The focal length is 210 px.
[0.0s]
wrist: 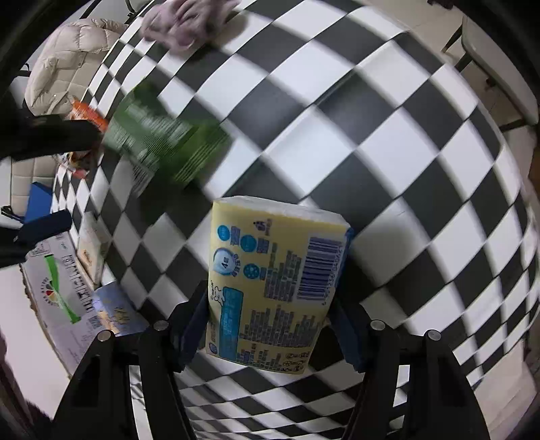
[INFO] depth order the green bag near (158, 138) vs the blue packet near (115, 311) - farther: The blue packet.
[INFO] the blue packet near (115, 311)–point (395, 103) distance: 12 in.
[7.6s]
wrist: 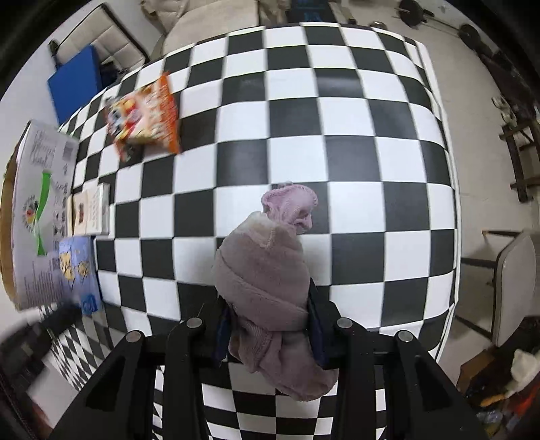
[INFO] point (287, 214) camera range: 4 in.
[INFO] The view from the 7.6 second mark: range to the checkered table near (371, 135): 6 in.
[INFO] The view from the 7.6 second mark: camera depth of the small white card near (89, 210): 8 in.
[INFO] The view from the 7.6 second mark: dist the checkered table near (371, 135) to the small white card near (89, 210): 13 in.
